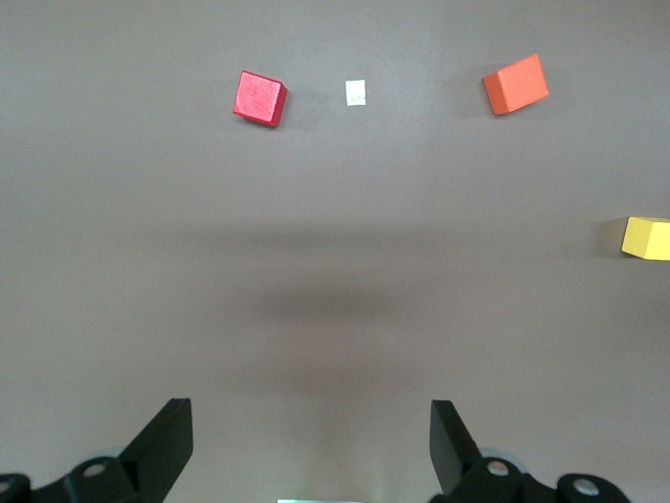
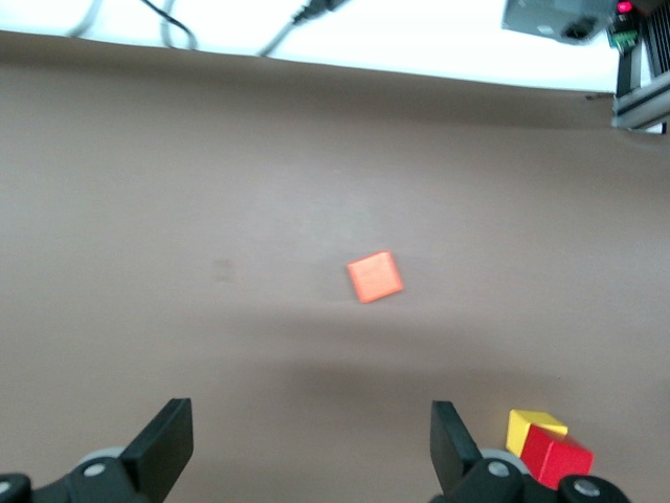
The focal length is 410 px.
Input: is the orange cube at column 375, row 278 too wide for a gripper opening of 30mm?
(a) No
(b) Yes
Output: (b) Yes
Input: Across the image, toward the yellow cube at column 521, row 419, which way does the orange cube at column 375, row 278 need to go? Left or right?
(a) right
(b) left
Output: (a) right
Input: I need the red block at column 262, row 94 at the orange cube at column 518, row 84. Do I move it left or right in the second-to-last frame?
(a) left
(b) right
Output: (b) right
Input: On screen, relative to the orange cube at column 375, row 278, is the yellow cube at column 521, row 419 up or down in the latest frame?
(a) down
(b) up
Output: (a) down
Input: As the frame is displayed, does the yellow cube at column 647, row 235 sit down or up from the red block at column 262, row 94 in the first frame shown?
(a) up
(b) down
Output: (b) down
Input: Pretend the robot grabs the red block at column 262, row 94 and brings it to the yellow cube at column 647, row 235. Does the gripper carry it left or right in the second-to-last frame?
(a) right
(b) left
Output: (a) right
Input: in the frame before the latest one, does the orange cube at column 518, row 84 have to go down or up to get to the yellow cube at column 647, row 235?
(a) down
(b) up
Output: (a) down
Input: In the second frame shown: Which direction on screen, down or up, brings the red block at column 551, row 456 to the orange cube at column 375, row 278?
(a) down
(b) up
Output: (b) up
